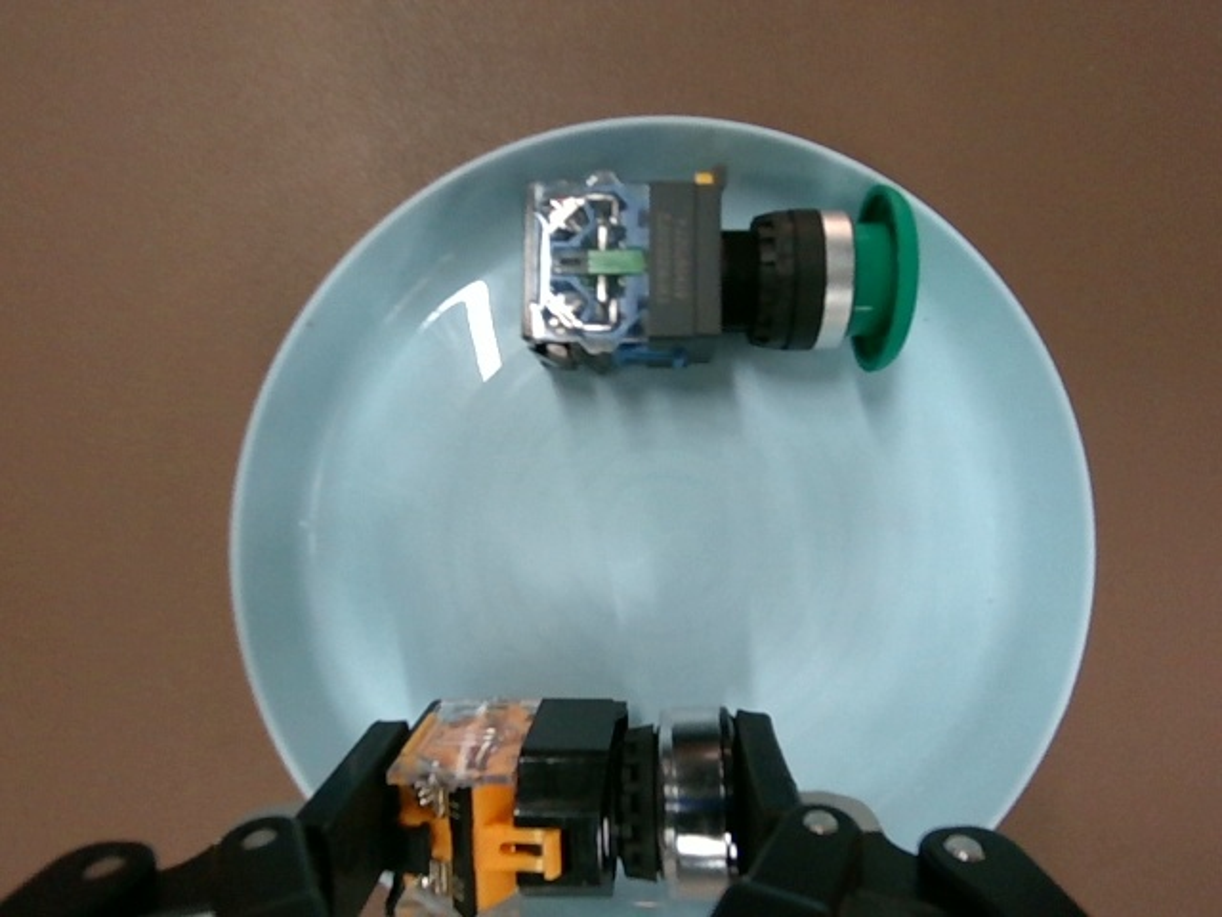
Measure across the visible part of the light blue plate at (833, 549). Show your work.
True size ~ 18.1 cm
Edge pixels: (248, 431), (1091, 508)
Size in the image = sqrt((1091 - 248)**2 + (508 - 431)**2) = 847 px
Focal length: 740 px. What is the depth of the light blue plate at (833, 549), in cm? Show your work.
Depth = focal length * true size / size in the image = 740 * 18.1 / 847 = 15.8 cm
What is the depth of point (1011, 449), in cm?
16.8
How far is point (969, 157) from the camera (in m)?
0.179
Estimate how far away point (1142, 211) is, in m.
0.179
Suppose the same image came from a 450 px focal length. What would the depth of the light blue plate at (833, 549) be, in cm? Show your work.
Depth = focal length * true size / size in the image = 450 * 18.1 / 847 = 9.6 cm
